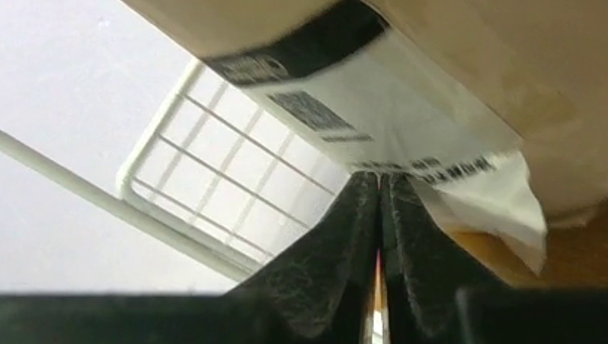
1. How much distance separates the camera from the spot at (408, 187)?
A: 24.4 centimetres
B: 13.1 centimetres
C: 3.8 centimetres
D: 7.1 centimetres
B
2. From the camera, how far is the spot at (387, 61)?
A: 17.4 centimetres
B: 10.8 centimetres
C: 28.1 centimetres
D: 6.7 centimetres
B
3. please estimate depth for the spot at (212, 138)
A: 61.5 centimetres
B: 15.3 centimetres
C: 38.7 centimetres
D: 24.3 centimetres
A
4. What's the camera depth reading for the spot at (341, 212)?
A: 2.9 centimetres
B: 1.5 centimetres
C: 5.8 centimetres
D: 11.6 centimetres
D
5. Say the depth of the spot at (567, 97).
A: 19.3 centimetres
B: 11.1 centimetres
B
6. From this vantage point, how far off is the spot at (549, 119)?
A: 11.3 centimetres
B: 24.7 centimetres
A
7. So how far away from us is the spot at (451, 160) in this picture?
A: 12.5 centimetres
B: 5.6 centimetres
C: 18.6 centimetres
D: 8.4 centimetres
A
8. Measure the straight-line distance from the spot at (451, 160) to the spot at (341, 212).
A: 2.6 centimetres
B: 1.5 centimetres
A
